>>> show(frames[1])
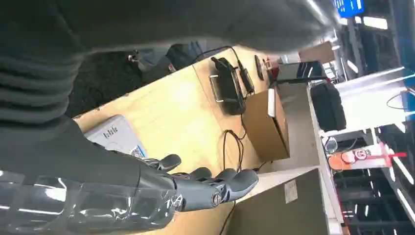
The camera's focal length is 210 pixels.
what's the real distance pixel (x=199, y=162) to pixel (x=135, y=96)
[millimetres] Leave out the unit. 224
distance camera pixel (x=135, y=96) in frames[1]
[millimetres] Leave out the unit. 379
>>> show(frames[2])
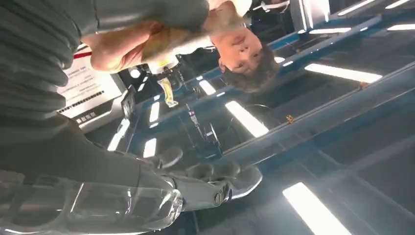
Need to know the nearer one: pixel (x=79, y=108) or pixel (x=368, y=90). pixel (x=368, y=90)
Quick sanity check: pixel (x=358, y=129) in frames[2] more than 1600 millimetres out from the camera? Yep.
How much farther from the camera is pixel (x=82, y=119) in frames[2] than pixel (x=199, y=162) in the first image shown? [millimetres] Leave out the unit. 6303
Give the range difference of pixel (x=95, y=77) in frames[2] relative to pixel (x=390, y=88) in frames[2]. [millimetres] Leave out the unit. 4075
